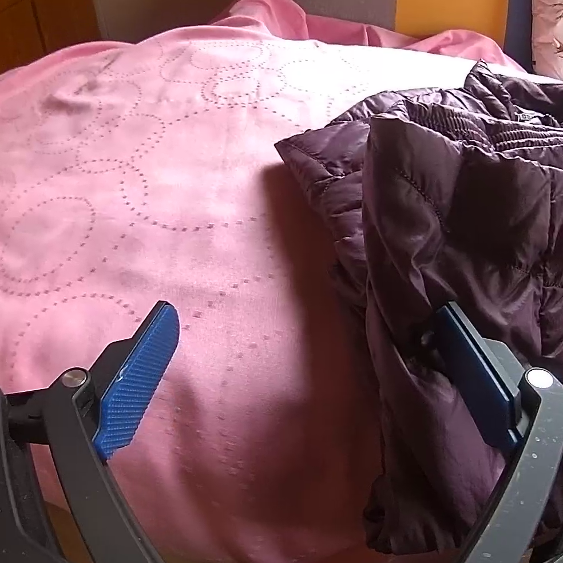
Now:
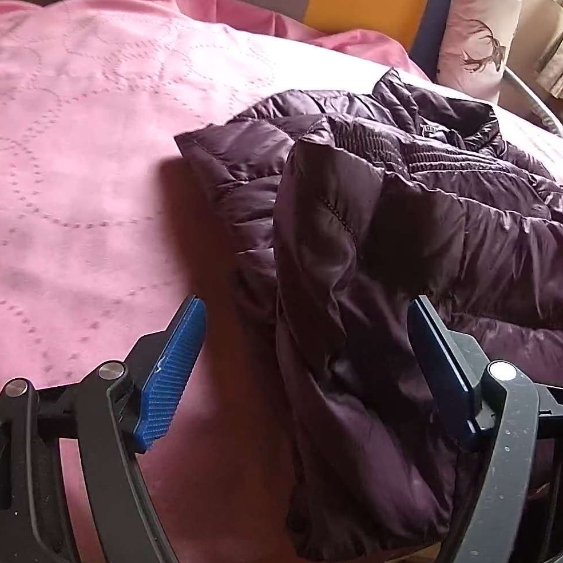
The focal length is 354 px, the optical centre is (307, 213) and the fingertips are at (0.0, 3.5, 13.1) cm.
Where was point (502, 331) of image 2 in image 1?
out of view
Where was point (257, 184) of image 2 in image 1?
[353, 177]
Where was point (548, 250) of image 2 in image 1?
out of view
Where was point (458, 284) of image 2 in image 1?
[548, 256]
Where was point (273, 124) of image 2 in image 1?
[367, 123]
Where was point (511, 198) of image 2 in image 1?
out of view
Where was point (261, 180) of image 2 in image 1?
[356, 173]
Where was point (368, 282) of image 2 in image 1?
[455, 255]
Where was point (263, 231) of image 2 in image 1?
[359, 220]
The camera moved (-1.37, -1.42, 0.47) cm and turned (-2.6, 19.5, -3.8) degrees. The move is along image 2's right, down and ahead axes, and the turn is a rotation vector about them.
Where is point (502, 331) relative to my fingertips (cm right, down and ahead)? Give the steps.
Match in image 1: out of view, so can't triangulate
Estimated depth ~ 13.8 cm
Right of the camera ~ 8.9 cm
Down from the camera ~ 5.4 cm
From the fingertips = (right, down, depth) - fingertips = (8.9, 5.4, 13.8) - (0.0, 3.5, 13.1) = (8.9, 1.9, 0.7) cm
Between the fingers? no
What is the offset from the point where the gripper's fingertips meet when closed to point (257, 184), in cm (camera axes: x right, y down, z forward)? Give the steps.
Match in image 1: (353, 177)
Lens distortion: small
Corrected for the turn = (353, 177) rotated by (2.6, -19.5, 3.8) degrees = (234, 159)
Shift in y = 159 - 184 = -25 px
Pixels from centre = 159 - 213 = -54 px
Depth = (focal length * move down - pixels from centre * move ahead) / shift = (354 * (-1.42) - (-54) * 0.47) / (-25) = (-502.68 - (-25.38)) / (-25) = -477.3 / (-25) = 19.1 cm
Right of the camera = (x - centre x) * depth / focal length = (257 - 307) * 19.1 / 354 = -2.7 cm
Down from the camera = (y - centre y) * depth / focal length = (184 - 213) * 19.1 / 354 = -1.6 cm
From the fingertips = (right, down, depth) - fingertips = (-2.7, -1.6, 19.1) - (0.0, 3.5, 13.1) = (-2.7, -5.1, 6.0) cm
Between the fingers? no
